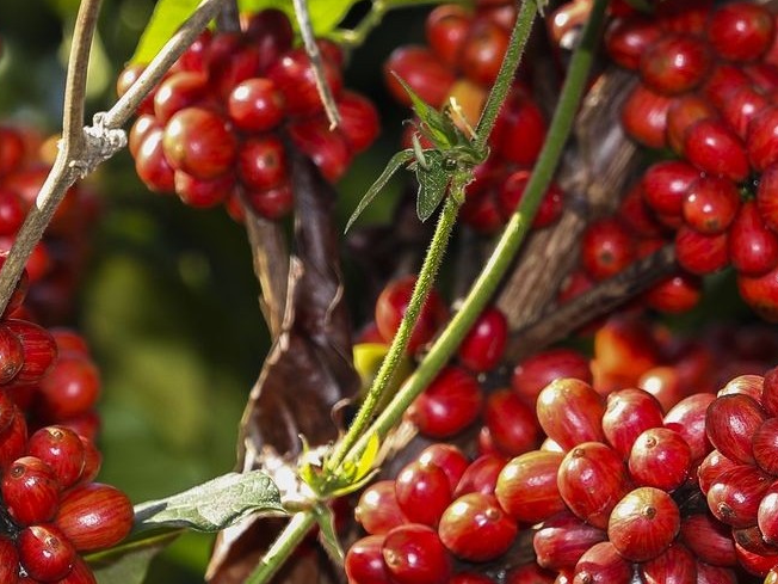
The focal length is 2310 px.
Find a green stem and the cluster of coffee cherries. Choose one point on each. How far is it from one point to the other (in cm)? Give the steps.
Green stem: at (510, 232), depth ~ 46.1 cm
Cluster of coffee cherries: at (245, 120), depth ~ 49.0 cm
Gap in the image plane ~ 6.0 cm
Depth gap = 49.0 - 46.1 = 2.9 cm
Total distance = sqrt(gap in the image plane**2 + depth gap**2) = sqrt(6.0**2 + 2.9**2) = 6.7 cm
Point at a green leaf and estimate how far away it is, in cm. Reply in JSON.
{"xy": [211, 503], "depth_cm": 43.7}
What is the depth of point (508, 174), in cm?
51.5
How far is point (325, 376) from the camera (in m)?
0.506
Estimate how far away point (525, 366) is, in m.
0.506
